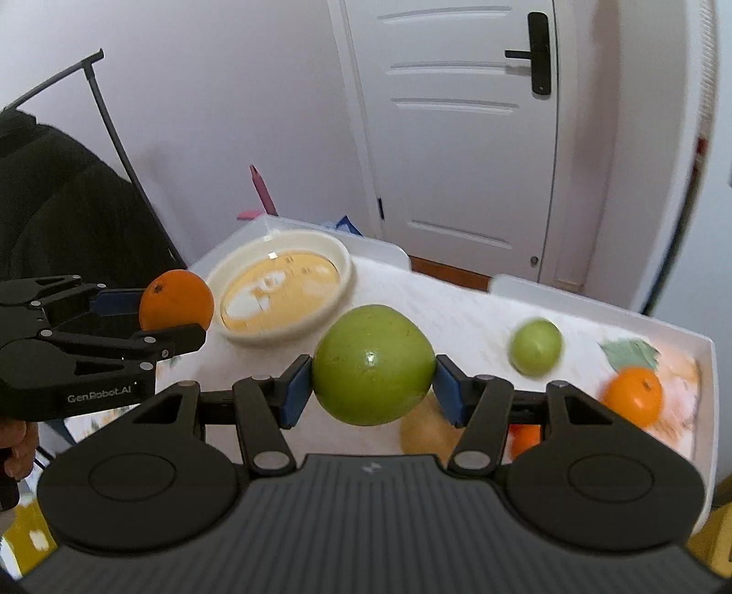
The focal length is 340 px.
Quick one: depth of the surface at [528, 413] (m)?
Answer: 0.086 m.
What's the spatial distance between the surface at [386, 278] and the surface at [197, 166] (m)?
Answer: 0.733 m.
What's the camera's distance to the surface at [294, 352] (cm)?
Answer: 35.8 cm.
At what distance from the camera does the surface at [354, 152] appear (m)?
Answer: 1.400 m.
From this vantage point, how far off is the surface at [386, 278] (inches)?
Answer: 16.6 in.
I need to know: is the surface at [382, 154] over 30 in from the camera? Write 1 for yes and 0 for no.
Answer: 1
